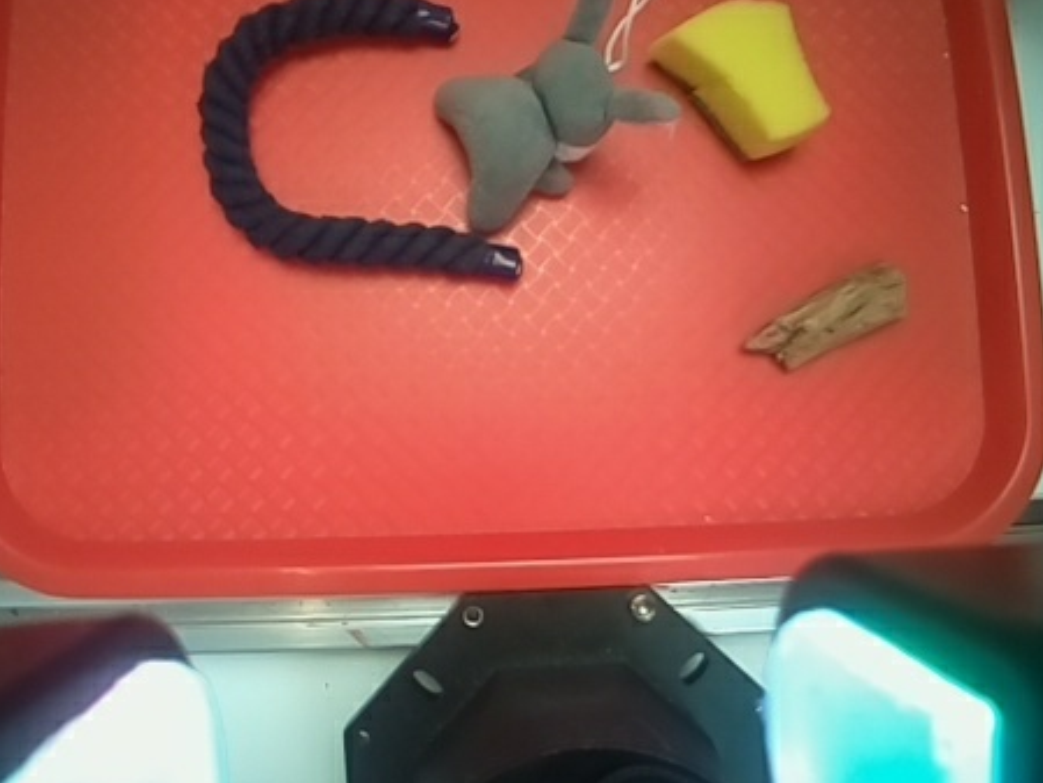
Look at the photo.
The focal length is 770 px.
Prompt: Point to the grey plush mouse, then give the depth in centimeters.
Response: <533, 119>, 25.8 cm

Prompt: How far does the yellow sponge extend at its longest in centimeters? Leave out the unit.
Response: 5.8

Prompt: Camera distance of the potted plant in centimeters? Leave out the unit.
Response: no potted plant in view

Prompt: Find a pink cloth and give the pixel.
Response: no pink cloth in view

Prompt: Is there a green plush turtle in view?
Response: nope

